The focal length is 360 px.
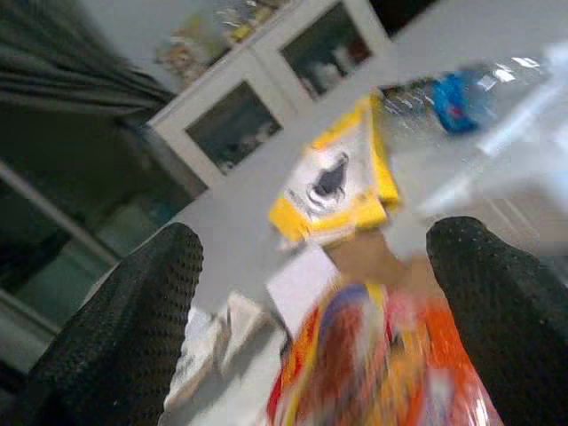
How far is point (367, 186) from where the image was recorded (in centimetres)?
30.5

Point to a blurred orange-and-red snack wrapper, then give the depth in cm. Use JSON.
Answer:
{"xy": [373, 354], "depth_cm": 14.2}

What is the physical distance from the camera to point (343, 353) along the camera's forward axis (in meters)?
0.154

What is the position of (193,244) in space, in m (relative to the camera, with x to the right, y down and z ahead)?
(-0.025, 0.009, 0.098)

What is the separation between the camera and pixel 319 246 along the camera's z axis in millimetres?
280

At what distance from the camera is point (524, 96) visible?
268 mm

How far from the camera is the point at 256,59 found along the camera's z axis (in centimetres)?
103.7

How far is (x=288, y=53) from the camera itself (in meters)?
1.070

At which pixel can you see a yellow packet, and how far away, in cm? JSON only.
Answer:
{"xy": [341, 182], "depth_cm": 35.6}

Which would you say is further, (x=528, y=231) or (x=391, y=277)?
(x=391, y=277)

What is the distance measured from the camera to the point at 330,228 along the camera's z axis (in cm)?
30.0

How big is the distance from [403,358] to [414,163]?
23.2cm

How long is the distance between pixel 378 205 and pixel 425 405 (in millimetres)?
178

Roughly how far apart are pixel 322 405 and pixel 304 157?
292mm

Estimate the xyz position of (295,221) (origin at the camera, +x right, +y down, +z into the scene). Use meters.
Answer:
(0.008, 0.009, 0.308)

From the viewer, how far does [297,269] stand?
266mm

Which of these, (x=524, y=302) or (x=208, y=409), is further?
(x=208, y=409)

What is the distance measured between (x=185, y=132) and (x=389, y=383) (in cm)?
103.5

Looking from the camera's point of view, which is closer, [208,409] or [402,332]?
[402,332]

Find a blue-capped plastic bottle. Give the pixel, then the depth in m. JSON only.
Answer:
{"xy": [457, 97], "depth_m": 0.287}
